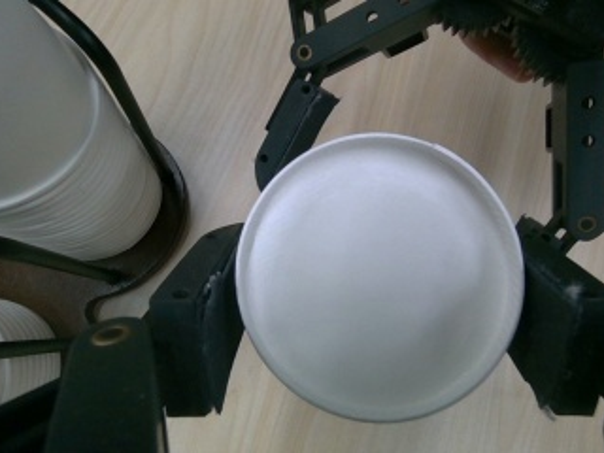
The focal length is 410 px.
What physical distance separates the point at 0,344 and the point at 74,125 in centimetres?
8.6

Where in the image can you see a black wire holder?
(117, 85)

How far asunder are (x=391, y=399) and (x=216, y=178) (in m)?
0.20

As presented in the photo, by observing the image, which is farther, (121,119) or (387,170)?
(121,119)

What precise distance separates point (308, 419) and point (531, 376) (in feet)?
0.58

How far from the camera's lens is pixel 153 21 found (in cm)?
28.2

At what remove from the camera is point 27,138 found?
12.5 cm

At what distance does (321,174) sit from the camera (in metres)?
0.09

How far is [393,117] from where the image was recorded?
0.28 metres

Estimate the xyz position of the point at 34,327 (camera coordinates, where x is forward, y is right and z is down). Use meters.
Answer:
(0.205, -0.130, 0.049)

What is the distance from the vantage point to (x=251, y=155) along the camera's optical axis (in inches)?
10.53

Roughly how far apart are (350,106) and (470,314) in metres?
0.23

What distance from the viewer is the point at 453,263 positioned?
0.272ft

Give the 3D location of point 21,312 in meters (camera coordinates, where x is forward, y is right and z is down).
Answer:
(0.208, -0.137, 0.042)

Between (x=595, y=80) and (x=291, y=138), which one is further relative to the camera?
(x=291, y=138)

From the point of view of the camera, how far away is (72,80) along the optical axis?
5.36 inches

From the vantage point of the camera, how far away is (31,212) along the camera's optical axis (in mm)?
148

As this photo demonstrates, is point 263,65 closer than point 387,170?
No
